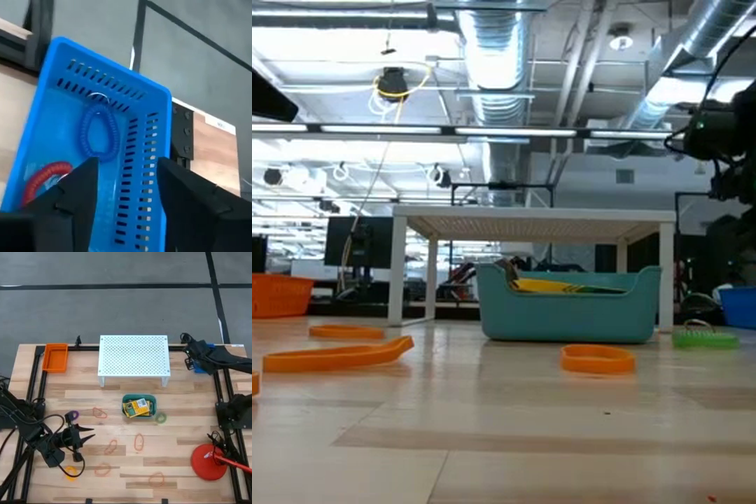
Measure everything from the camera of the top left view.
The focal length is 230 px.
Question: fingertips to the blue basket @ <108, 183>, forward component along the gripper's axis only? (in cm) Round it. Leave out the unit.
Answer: 9

